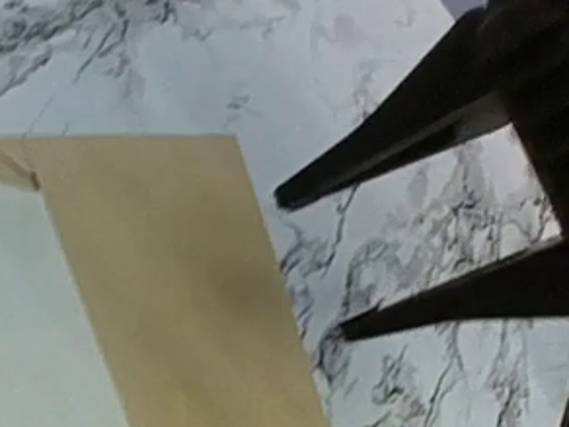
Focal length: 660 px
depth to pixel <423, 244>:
33.0 cm
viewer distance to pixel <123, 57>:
24.7 cm
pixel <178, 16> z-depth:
27.6 cm
